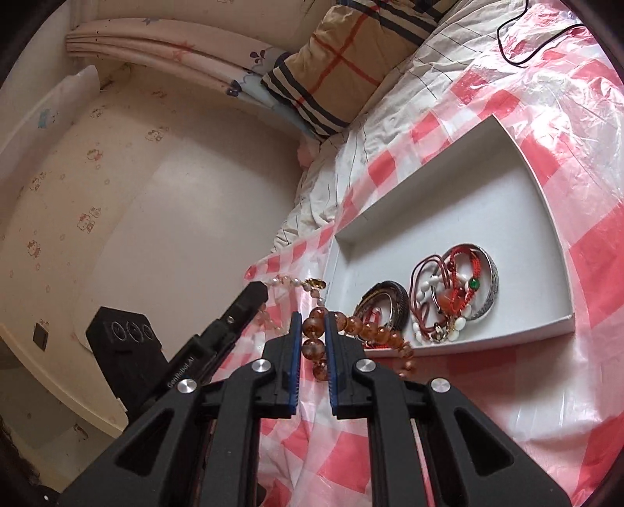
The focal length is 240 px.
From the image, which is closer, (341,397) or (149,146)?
(341,397)

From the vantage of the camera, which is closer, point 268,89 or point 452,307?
point 452,307

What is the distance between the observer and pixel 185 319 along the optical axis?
0.745m

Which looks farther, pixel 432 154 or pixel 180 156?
pixel 180 156

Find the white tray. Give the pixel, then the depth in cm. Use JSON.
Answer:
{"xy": [449, 218], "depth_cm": 20.7}

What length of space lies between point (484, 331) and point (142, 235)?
1.001m

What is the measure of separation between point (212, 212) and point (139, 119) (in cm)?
74.0

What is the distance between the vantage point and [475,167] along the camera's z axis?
18.7 cm

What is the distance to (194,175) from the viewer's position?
0.900 meters

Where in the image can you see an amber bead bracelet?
[363,332]

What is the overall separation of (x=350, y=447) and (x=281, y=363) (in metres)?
0.172

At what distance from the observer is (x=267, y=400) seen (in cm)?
6.5

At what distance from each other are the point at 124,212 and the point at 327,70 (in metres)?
0.928

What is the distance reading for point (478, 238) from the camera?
6.57 inches

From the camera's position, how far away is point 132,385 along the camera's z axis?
0.372 ft

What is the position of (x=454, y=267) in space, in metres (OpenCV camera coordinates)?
(0.112, 0.004, 0.167)

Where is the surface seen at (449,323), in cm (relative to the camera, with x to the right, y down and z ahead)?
(10.1, 4.6, 15.4)

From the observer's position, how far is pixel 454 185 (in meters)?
0.212

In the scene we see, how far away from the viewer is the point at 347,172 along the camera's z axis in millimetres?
587
